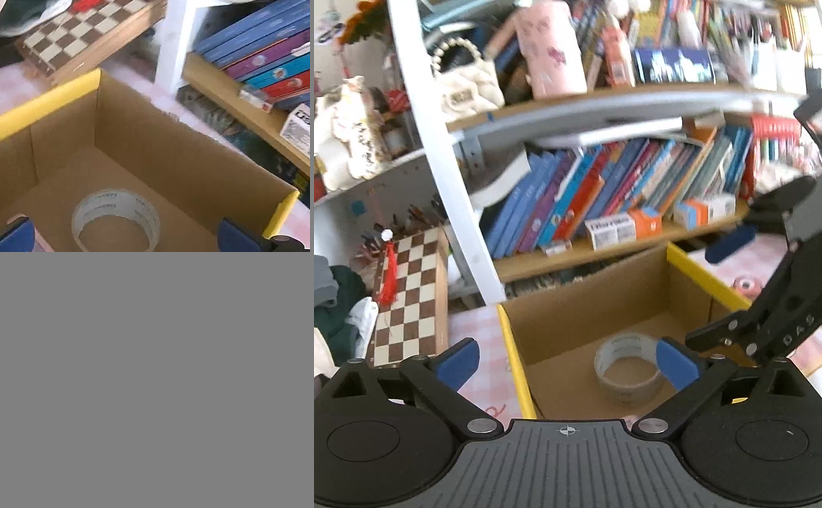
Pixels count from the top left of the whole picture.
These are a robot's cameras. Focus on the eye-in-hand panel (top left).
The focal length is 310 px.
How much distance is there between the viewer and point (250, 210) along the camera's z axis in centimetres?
27.6

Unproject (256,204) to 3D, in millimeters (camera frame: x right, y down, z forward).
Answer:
(93, 69, 268)

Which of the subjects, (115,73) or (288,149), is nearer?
(288,149)

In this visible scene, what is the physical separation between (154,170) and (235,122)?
0.243 meters

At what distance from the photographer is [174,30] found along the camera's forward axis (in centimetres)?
46.3

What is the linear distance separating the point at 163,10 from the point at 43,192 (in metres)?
0.364

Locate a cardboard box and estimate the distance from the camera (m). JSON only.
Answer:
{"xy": [68, 157], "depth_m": 0.364}

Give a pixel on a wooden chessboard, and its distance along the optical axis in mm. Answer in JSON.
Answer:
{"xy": [96, 22], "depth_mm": 486}

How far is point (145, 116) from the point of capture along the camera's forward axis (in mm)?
315

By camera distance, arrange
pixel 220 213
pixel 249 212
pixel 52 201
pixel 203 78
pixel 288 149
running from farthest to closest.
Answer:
1. pixel 203 78
2. pixel 288 149
3. pixel 52 201
4. pixel 220 213
5. pixel 249 212

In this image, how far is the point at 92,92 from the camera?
0.337 metres

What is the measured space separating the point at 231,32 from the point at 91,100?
27.7 cm

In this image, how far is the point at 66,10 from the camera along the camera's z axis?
0.525 metres

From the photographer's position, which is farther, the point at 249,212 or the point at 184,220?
the point at 184,220

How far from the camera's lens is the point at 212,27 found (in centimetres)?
51.8

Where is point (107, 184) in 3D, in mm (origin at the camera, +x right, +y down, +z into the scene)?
(-55, 69, 362)

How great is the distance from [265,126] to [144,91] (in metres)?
0.202

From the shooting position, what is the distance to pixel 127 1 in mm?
503

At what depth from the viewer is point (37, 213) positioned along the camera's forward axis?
315mm
